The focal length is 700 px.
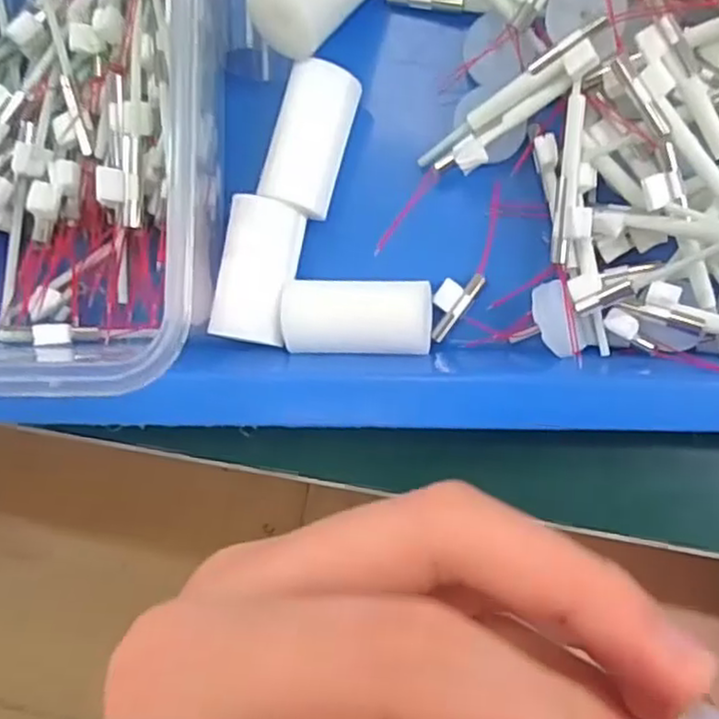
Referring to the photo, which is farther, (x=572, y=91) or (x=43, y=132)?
(x=43, y=132)

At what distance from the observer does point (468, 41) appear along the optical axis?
207 mm

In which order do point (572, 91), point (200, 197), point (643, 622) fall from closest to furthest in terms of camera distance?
1. point (643, 622)
2. point (572, 91)
3. point (200, 197)

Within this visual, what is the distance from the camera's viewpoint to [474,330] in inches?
8.04

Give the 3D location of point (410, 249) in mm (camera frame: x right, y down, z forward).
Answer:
(17, -33, 214)

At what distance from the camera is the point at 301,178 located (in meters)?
0.206

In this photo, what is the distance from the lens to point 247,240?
207 millimetres

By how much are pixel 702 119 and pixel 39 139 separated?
180mm

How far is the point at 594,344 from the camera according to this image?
0.187 m

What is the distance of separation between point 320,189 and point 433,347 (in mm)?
56

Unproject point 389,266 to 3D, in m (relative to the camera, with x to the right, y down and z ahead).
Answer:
(0.011, -0.028, 0.215)

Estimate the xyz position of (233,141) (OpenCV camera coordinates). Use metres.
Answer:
(-0.036, -0.066, 0.225)

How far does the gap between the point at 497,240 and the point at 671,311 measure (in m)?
0.055

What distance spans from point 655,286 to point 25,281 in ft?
0.580

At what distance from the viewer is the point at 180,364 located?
0.659 feet

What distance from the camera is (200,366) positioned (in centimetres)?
20.3

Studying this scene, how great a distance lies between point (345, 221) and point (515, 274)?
53 millimetres

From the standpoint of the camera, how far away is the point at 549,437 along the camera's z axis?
0.646ft

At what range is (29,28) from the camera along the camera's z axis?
0.214m

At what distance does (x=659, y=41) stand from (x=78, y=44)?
0.526ft

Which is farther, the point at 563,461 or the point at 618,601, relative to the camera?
the point at 563,461

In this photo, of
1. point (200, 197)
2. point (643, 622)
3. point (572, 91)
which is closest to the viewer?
point (643, 622)

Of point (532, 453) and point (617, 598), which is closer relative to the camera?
point (617, 598)
